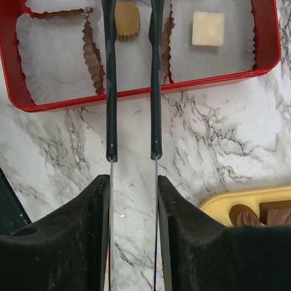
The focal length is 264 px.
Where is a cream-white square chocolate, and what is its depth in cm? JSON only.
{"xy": [207, 28], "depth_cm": 22.2}
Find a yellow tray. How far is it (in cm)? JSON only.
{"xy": [273, 191], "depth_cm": 25.8}
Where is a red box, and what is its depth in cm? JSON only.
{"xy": [139, 91], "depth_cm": 19.1}
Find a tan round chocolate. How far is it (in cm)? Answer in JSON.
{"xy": [127, 21], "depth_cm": 22.1}
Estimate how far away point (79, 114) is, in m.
0.251
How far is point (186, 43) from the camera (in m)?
0.231
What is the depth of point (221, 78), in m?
0.189
